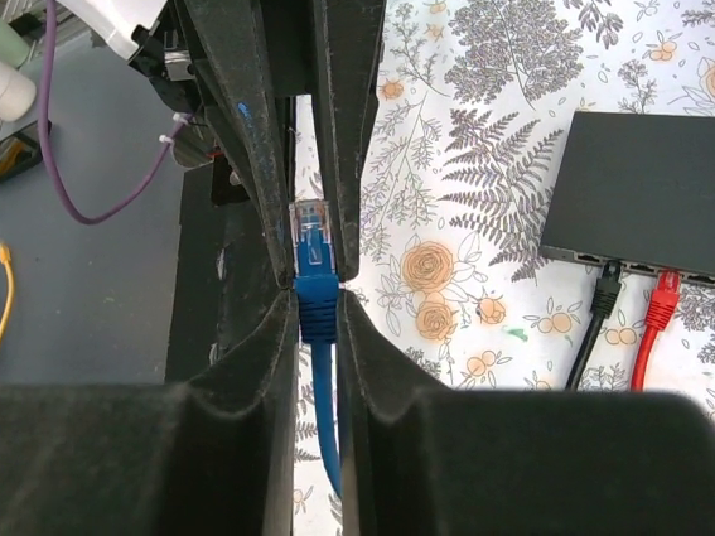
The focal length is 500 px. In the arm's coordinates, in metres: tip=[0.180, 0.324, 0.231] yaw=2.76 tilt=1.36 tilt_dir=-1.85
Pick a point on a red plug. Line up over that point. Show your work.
Red plug: at (665, 299)
Going straight down, the gripper lands at: (319, 302)
Error right in the picture ≈ 0.121 m
Error up in the picture ≈ 0.044 m
Picture right, in the arm's axes = (cos(yaw), sin(yaw)) = (cos(2.76), sin(2.76)) = (-0.928, 0.372)
Picture up, in the arm's axes = (-sin(yaw), cos(yaw)) = (-0.372, -0.928)
Move = error right × picture right + error up × picture up = 0.121 × (-0.928, 0.372) + 0.044 × (-0.372, -0.928) = (-0.129, 0.004) m
Target = tip + move = (0.180, 0.324) + (-0.129, 0.004) = (0.051, 0.328) m
Distance to move = √((-0.129)² + 0.004²) = 0.129 m
Lined up before moving (within 0.02 m)? 0.129 ≥ 0.02, so no
